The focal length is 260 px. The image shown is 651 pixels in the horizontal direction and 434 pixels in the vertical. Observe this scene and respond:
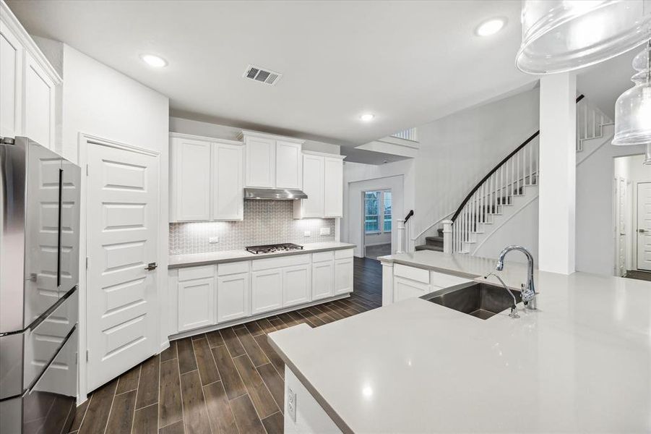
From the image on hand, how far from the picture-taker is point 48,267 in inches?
55.1

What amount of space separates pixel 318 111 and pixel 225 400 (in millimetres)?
3087

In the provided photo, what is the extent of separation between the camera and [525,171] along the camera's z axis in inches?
191

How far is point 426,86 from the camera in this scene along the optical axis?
2.61 meters

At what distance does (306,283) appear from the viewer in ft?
12.8

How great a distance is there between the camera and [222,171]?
3.39 meters

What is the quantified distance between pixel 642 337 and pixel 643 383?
1.49 feet

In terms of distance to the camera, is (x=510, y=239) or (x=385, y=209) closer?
(x=510, y=239)

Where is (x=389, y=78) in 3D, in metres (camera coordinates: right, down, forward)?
(0.59, -1.29, 2.45)

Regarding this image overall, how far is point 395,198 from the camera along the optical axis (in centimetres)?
686

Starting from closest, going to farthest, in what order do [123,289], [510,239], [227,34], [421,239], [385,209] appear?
[227,34] < [123,289] < [510,239] < [421,239] < [385,209]

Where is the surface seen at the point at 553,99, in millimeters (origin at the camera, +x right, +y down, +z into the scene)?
(1939, -997, 2223)

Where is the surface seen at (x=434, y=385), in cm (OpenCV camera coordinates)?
(34, 52, 81)

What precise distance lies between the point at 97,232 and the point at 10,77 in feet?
3.86

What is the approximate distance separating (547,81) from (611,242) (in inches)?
125

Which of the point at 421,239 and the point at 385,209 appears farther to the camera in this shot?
the point at 385,209

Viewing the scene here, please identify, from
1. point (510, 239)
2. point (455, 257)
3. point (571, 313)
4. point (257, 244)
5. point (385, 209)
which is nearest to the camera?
point (571, 313)

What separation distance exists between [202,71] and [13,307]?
206cm

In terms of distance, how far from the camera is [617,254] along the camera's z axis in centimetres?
449

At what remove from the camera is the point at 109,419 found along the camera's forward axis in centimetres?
183

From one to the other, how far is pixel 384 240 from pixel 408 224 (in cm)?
358

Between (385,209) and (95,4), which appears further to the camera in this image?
(385,209)

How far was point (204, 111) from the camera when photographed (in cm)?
321
